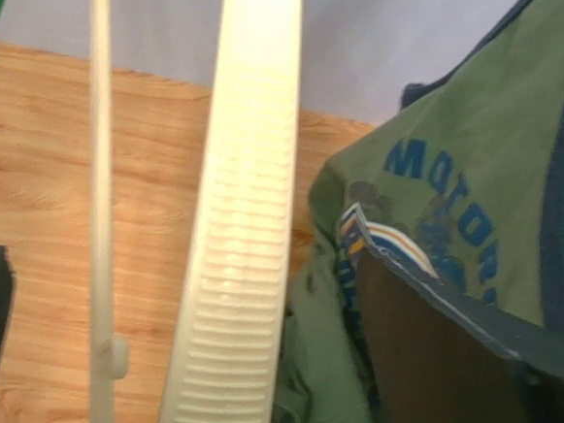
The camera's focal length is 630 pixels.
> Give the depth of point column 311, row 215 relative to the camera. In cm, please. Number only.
59.5
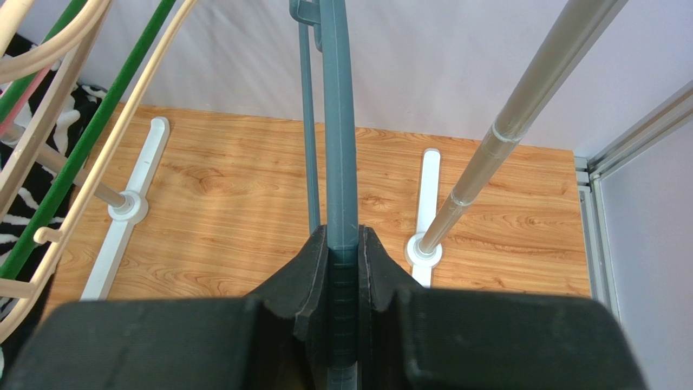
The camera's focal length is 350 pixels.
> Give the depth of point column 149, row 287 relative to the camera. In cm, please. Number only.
57.5
